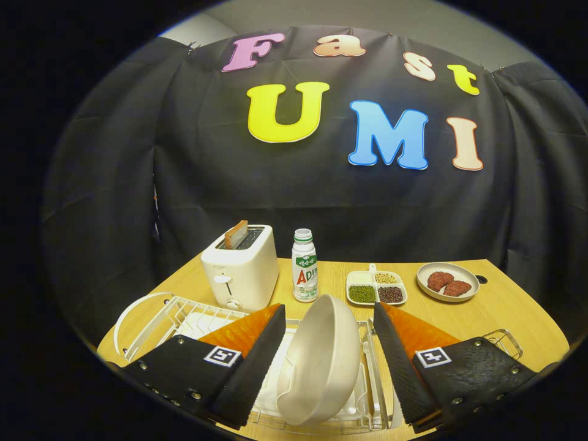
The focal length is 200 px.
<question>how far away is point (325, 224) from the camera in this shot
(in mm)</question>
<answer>763 millimetres</answer>
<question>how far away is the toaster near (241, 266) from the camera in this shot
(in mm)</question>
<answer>349 millimetres</answer>
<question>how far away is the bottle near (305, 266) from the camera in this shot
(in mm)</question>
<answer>397 millimetres</answer>
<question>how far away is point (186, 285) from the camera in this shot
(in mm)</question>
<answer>505 millimetres</answer>
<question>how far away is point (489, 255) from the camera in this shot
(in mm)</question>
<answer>626 millimetres</answer>
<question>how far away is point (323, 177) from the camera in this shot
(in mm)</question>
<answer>718 millimetres</answer>
